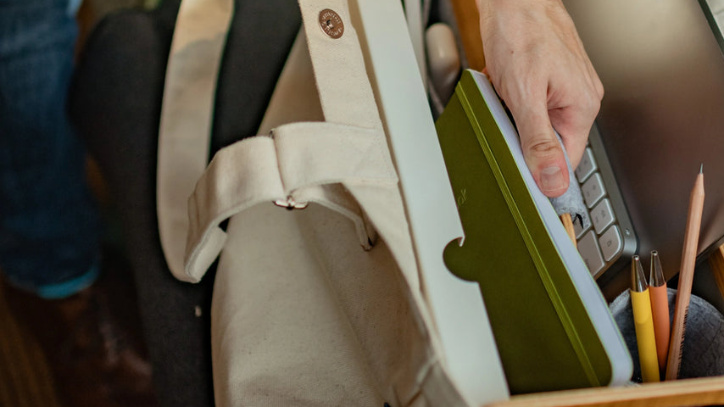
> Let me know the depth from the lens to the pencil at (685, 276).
Approximately 540 mm.
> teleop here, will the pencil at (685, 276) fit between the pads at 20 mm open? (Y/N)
Y.
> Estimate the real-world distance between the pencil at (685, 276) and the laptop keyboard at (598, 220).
Approximately 67 mm.
